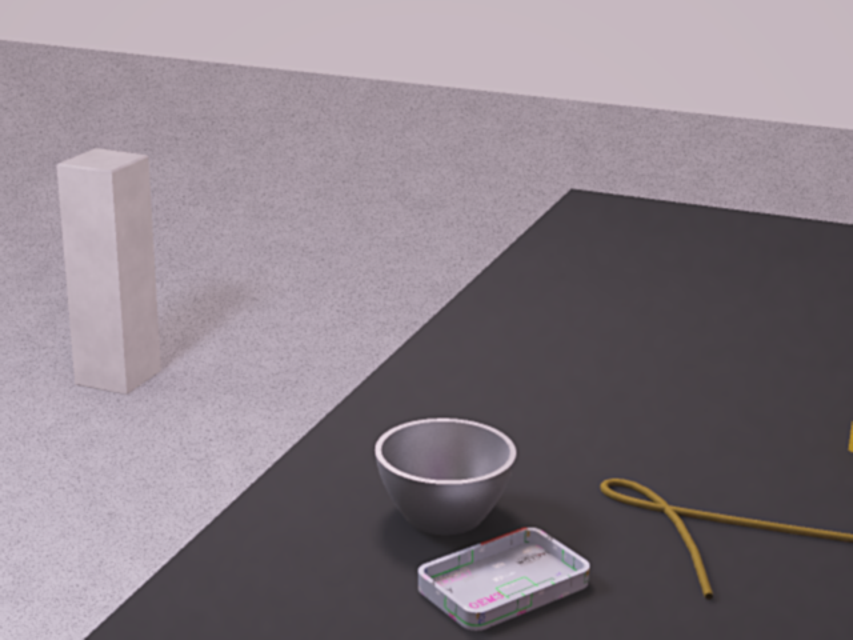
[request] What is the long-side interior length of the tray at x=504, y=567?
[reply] 3.4 in
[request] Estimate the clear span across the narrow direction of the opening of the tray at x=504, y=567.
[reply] 2.1 in
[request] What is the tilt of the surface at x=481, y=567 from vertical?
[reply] 88°
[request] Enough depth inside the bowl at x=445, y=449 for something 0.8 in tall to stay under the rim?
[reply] yes
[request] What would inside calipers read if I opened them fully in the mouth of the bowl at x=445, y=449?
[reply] 3.3 in
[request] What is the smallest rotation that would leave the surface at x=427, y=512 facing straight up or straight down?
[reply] 65°
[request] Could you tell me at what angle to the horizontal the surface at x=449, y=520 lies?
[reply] 62°
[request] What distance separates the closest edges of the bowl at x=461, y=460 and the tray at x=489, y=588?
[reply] 0.9 in
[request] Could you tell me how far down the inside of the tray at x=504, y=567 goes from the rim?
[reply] 0.4 in
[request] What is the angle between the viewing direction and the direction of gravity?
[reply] 68°
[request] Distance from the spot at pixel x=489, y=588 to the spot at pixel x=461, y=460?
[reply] 5.0 in
